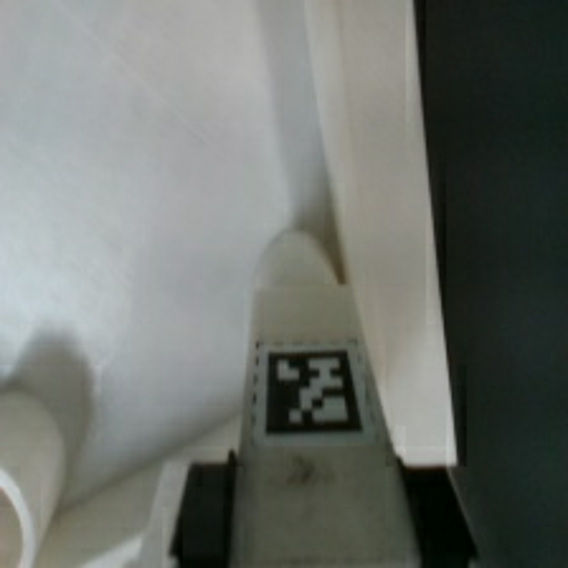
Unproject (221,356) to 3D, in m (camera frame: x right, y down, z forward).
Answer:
(-0.027, 0.017, 0.161)

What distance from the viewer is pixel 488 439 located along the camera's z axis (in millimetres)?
178

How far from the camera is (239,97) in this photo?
0.142m

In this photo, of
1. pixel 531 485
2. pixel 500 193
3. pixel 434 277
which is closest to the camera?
pixel 434 277

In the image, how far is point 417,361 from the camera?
5.42 inches

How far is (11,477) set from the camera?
137mm

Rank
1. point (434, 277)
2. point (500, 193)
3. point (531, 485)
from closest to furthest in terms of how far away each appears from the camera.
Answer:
point (434, 277)
point (500, 193)
point (531, 485)

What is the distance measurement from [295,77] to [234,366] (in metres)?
0.068

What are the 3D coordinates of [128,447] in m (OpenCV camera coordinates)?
(-0.066, 0.039, 0.165)

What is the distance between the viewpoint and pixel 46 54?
5.33 inches

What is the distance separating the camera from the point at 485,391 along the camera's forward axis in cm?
17.3

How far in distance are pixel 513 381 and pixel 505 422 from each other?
0.011m

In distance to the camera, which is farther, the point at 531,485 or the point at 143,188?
the point at 531,485

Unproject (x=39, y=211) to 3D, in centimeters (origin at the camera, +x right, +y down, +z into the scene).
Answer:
(-9.0, -1.4, 14.5)

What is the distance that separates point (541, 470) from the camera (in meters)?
0.183

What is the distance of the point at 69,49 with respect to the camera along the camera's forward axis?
0.445ft

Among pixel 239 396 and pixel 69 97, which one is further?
pixel 239 396

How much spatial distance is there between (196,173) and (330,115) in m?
0.054

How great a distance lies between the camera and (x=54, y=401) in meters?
0.159

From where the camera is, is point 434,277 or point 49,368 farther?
point 49,368

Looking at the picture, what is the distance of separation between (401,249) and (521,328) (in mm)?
74

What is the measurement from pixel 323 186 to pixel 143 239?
0.224 feet

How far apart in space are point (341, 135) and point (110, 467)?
0.122 m
